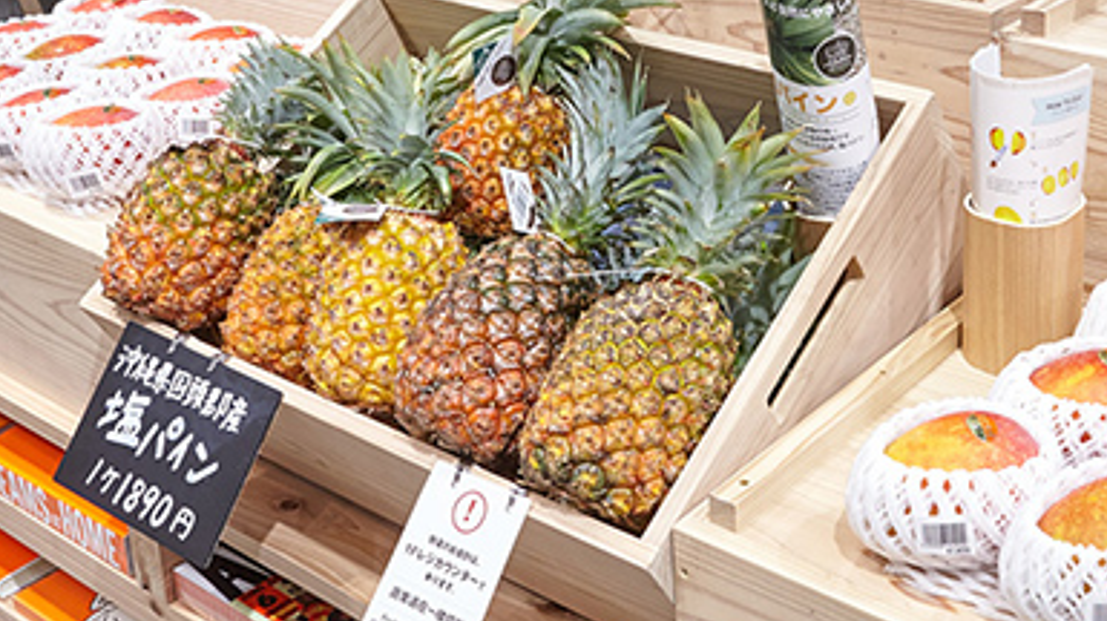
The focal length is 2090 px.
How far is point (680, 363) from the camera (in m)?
1.481
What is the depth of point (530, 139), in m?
1.726
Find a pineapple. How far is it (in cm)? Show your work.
Pixel: (662, 329)
Edge pixels: (582, 507), (754, 116)
Apparent size = √((754 − 582)² + (507 − 116)²) = 427 px
True size ≈ 30.3 cm
Depth = focal length × true size / apparent size = 2090 × 30.3 / 427 = 148.3 cm
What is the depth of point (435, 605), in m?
1.485
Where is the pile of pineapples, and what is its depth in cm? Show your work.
Pixel: (438, 248)
Edge pixels: (127, 196), (795, 260)
Apparent size = √((795 − 127)² + (260 − 196)²) = 671 px
True size ≈ 53.2 cm
Depth = focal length × true size / apparent size = 2090 × 53.2 / 671 = 165.7 cm
